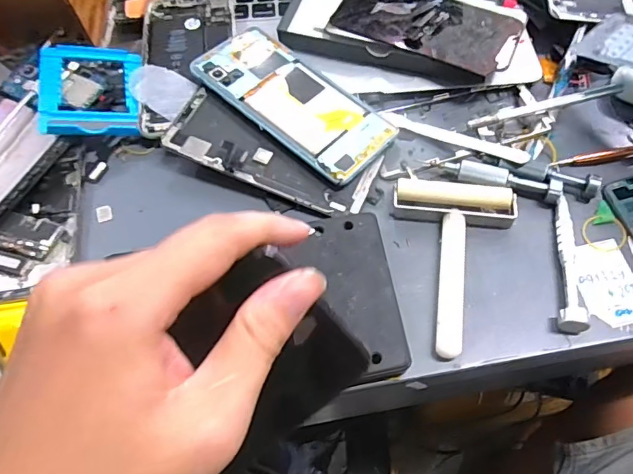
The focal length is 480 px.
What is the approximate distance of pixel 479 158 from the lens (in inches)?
13.55

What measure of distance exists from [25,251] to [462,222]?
0.293 meters

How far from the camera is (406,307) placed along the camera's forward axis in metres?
0.305

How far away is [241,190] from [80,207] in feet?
0.370

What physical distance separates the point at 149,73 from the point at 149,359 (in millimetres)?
304

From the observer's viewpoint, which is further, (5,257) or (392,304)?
(5,257)

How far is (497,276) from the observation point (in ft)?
1.022

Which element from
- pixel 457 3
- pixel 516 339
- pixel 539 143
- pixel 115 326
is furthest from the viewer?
pixel 457 3

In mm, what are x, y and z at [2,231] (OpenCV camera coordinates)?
(-205, -4, 350)

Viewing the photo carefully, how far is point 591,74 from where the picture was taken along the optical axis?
0.381 meters

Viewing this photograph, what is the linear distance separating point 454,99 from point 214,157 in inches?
7.69

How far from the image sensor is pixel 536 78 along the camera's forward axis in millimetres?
390

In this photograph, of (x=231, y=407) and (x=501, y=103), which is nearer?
(x=231, y=407)

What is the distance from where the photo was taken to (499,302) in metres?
0.304

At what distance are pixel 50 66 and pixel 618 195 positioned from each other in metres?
0.437

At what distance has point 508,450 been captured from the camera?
33.09 inches

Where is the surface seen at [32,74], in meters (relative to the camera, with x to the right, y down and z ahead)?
(-0.211, -0.123, 0.397)

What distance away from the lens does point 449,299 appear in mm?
299

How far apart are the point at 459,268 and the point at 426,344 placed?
55 millimetres

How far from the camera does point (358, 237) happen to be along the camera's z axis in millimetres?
318

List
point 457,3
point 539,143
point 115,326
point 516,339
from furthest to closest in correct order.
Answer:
point 457,3
point 539,143
point 516,339
point 115,326

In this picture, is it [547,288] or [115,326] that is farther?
[547,288]

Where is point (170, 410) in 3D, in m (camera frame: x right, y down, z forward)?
(-0.046, 0.056, 0.162)
